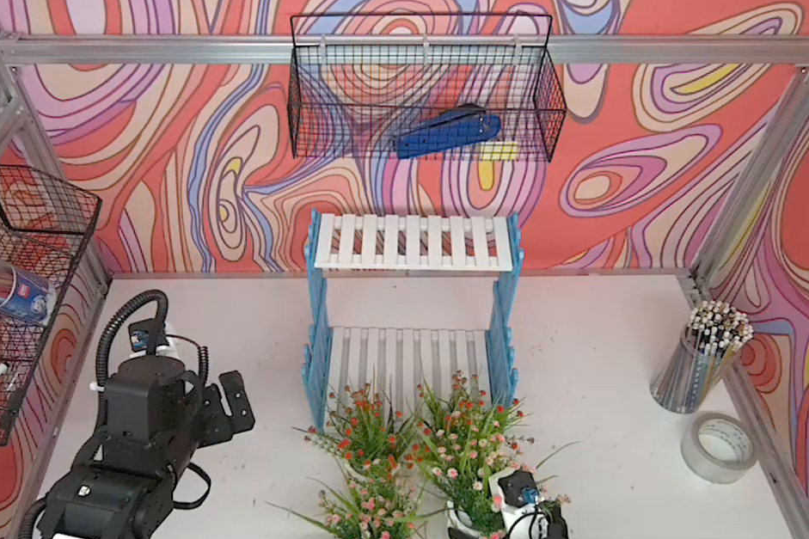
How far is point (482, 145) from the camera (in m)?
0.849
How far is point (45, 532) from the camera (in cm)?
47.9
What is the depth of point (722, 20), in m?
0.907
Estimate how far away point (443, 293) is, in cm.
119.4
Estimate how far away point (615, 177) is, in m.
1.116
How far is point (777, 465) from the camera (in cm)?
101.4
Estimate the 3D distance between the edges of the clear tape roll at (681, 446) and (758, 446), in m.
0.122
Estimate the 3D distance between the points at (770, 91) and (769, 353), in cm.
42.3
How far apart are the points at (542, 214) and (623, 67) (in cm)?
28.0
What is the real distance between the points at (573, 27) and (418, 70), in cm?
23.2
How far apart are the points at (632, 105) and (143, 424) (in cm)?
89.5
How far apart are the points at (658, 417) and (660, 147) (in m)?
0.452
